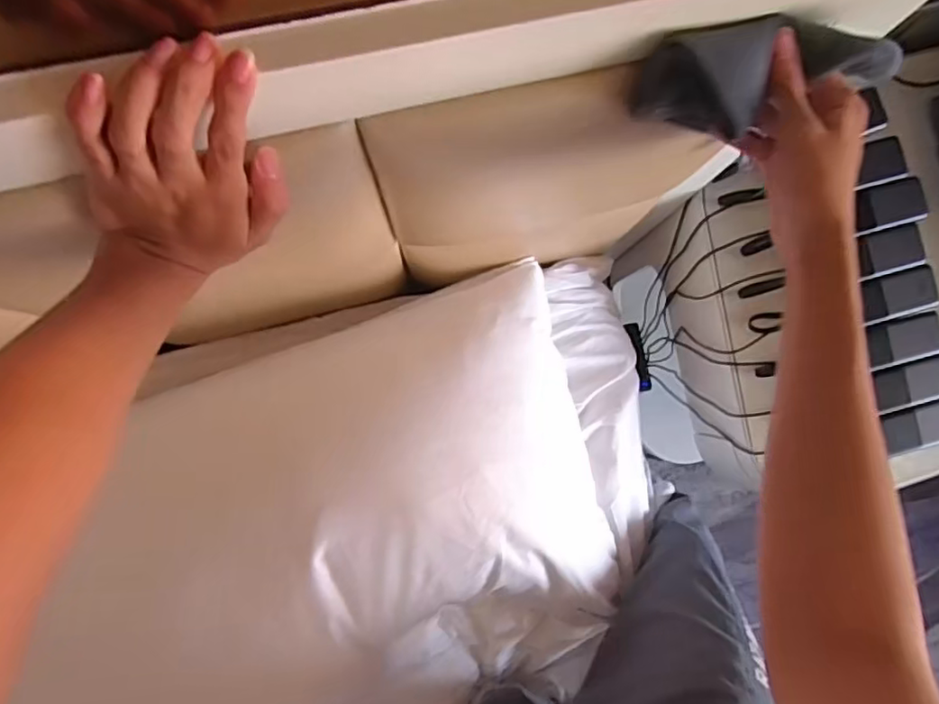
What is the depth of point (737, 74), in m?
0.359
